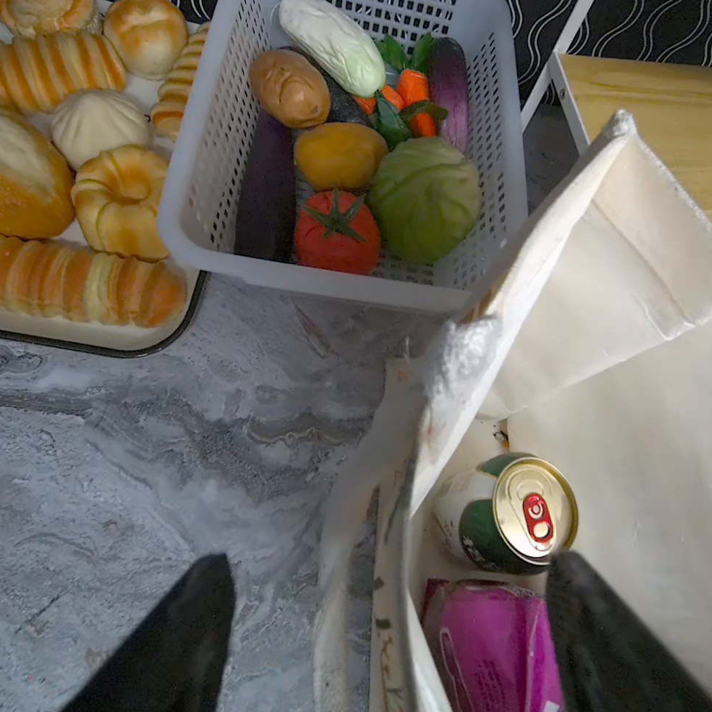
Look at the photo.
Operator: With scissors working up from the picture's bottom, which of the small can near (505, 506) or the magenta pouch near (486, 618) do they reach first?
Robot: the magenta pouch
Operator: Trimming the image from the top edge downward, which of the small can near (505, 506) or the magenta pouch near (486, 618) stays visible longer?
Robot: the magenta pouch
